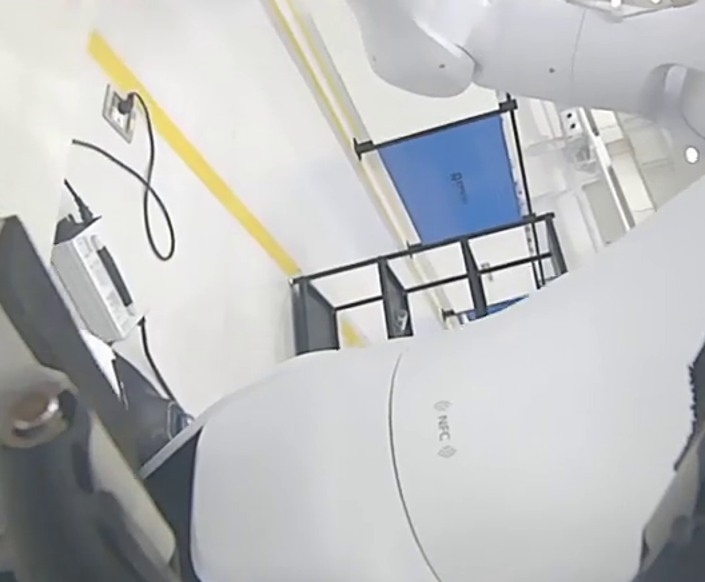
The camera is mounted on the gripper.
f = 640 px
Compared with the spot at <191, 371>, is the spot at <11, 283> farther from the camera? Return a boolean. false
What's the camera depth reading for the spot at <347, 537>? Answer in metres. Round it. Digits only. 0.5
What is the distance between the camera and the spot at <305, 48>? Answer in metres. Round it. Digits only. 3.8
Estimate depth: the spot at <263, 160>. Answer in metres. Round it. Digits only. 2.7
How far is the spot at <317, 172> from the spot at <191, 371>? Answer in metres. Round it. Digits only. 1.9
